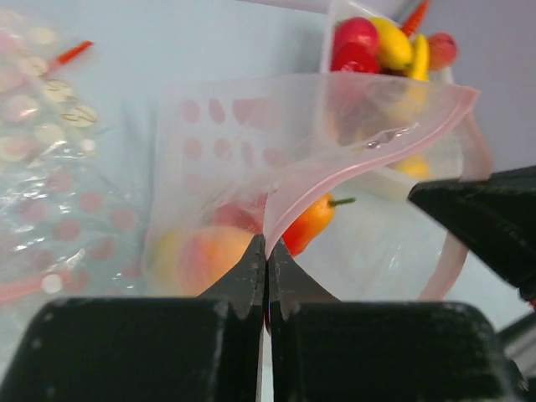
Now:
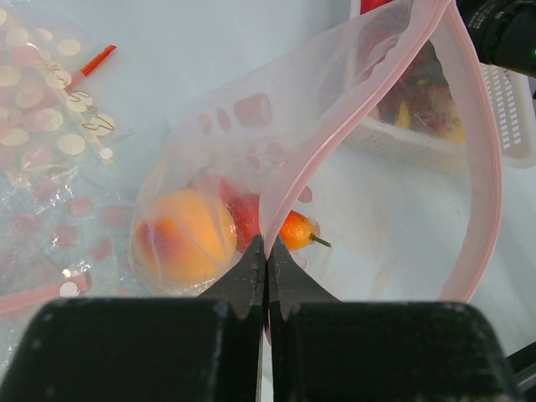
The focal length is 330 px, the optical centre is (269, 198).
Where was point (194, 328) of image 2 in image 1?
on the gripper
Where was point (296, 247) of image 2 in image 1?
hidden
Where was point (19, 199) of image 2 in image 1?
out of view
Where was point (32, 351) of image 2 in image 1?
on the gripper
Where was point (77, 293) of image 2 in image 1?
[61, 286]
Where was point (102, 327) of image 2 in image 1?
on the gripper
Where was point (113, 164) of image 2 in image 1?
[95, 156]
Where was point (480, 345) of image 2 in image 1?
on the gripper
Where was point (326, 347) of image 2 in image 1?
on the gripper
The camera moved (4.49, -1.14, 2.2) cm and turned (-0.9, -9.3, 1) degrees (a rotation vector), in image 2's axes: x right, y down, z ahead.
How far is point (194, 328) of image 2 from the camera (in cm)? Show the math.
Same point in image 1: it moves with the camera, so can't triangulate
Depth ≈ 3.3 cm
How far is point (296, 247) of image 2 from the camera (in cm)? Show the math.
Same point in image 1: hidden, so can't triangulate
Depth ≈ 39.0 cm
